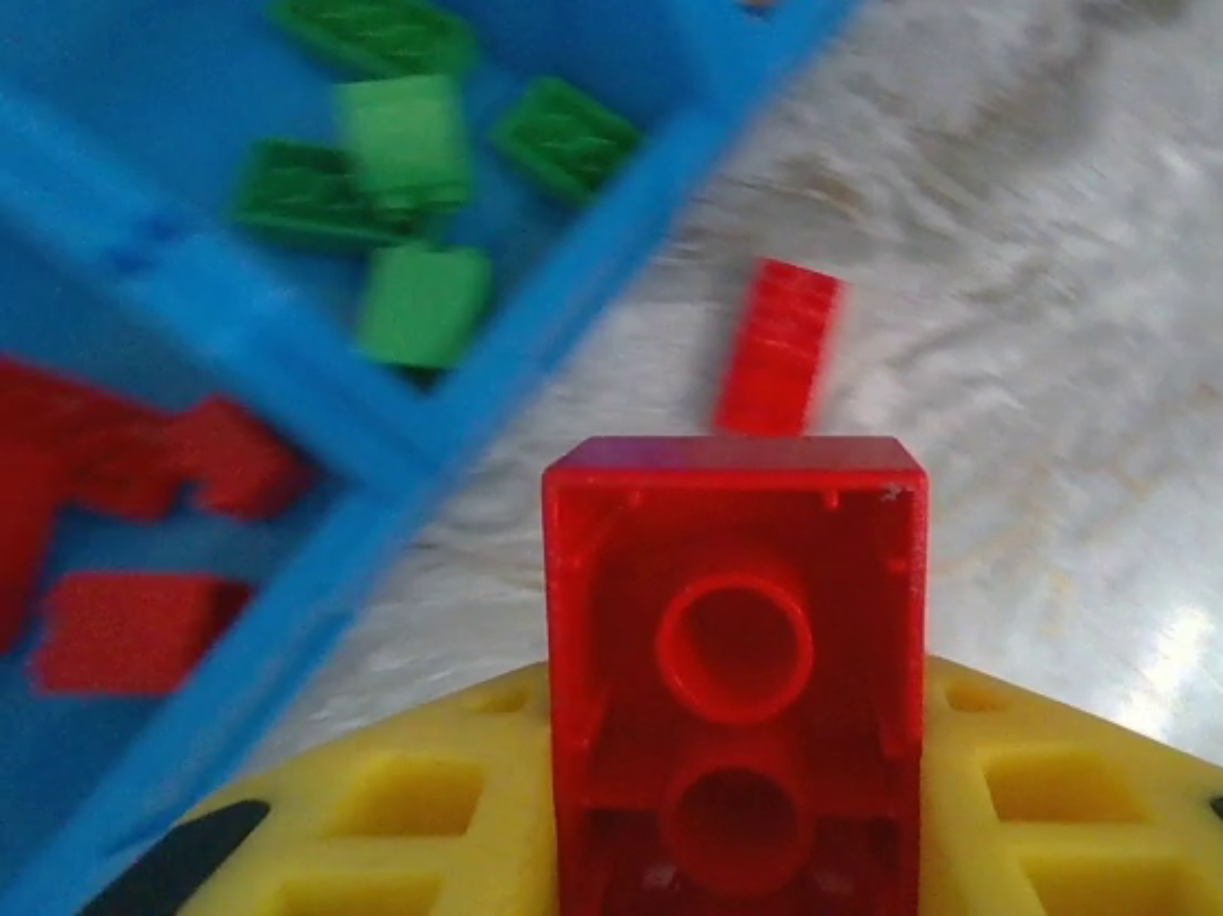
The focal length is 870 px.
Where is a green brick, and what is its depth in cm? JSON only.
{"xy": [430, 295], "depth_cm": 27.1}
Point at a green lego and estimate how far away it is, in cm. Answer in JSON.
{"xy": [558, 136], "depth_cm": 30.8}
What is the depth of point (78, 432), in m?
0.26
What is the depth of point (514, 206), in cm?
31.7
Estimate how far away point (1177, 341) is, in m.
0.33
